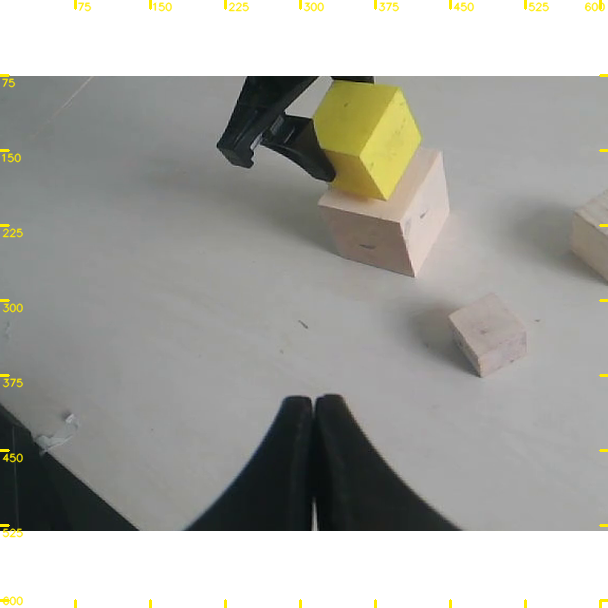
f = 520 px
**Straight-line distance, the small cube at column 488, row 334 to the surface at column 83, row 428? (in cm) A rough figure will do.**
Approximately 39 cm

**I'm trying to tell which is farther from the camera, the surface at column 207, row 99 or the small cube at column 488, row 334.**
The surface at column 207, row 99

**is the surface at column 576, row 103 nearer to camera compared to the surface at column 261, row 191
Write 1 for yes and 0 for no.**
1

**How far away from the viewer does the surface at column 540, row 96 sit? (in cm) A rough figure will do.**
Approximately 53 cm

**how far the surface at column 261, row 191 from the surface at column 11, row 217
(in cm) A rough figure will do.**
Approximately 40 cm

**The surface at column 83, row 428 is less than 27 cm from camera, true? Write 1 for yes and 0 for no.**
0

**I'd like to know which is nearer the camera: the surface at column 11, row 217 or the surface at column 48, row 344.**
The surface at column 48, row 344

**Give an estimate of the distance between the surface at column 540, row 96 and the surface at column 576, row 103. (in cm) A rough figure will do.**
Approximately 4 cm

